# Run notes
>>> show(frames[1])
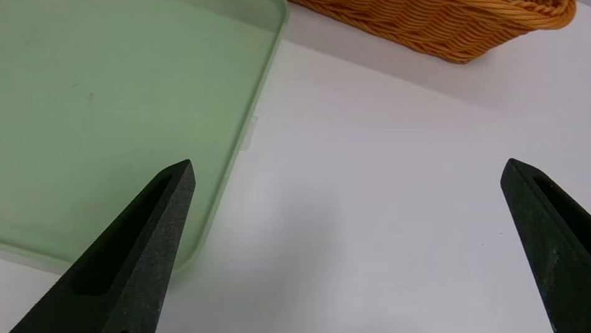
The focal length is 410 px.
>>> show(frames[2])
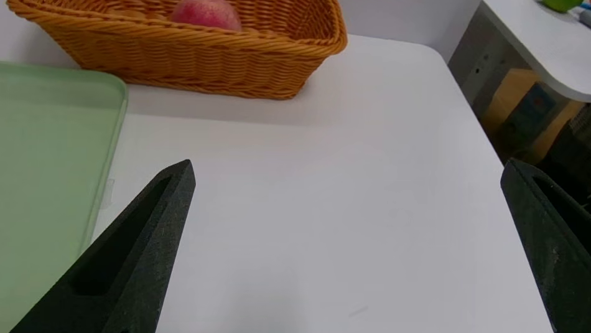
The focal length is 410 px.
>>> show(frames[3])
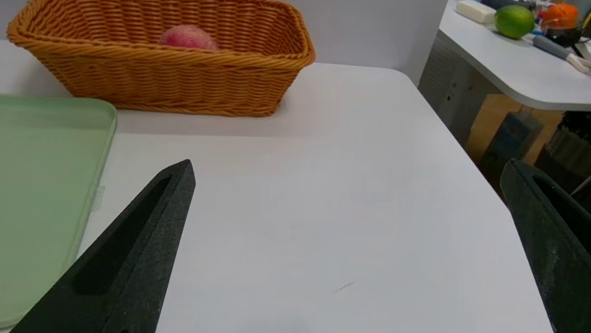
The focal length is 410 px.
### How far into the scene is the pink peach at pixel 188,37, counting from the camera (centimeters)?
44 cm

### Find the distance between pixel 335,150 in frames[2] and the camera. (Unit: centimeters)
41 cm

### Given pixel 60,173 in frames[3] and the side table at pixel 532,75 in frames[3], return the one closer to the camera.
pixel 60,173 in frames[3]

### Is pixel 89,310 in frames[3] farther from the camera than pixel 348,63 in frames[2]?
no

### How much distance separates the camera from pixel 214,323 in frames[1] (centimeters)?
23 cm

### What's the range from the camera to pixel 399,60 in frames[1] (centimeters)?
36 cm

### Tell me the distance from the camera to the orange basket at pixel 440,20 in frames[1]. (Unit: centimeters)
32 cm

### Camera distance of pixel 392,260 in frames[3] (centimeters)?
34 cm

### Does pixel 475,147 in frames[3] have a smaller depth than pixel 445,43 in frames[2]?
no

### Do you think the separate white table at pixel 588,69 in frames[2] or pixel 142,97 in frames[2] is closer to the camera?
pixel 142,97 in frames[2]

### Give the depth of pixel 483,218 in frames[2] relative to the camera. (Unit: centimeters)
38 cm

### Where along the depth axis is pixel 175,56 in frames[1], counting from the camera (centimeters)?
31 cm

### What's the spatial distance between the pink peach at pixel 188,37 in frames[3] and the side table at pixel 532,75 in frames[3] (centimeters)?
62 cm

